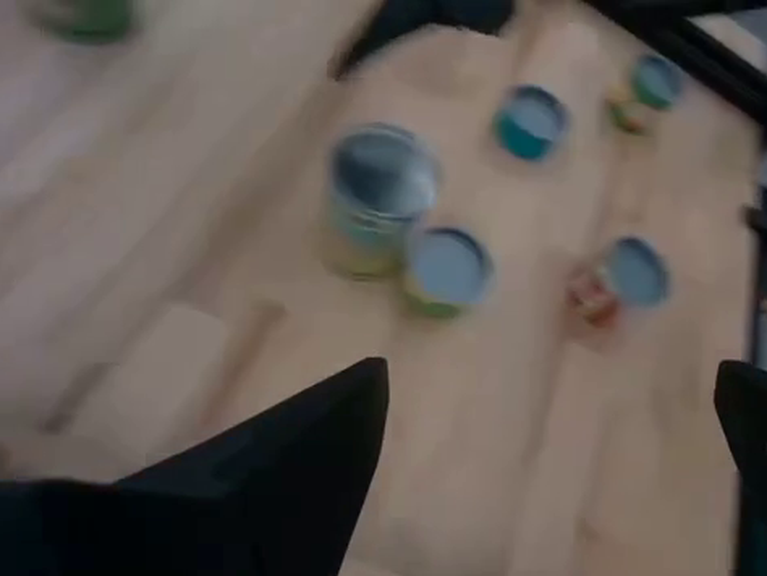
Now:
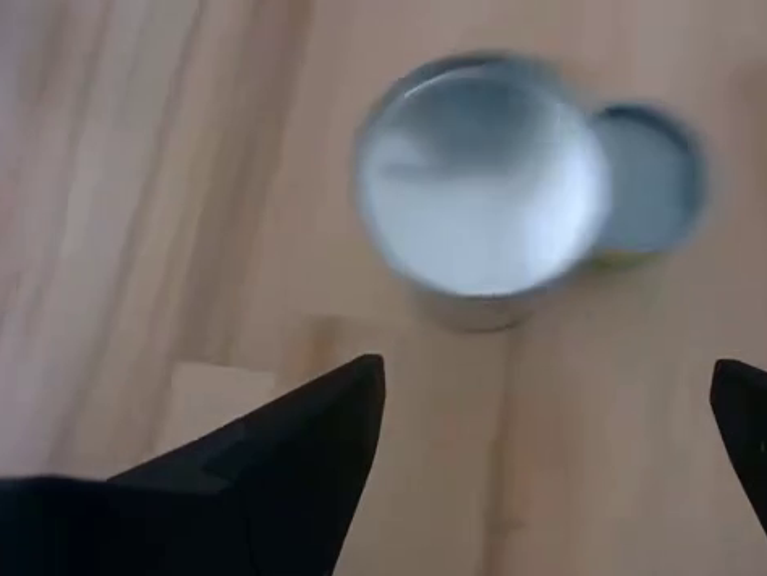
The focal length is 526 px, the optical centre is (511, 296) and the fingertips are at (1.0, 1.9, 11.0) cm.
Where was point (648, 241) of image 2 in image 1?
[446, 295]
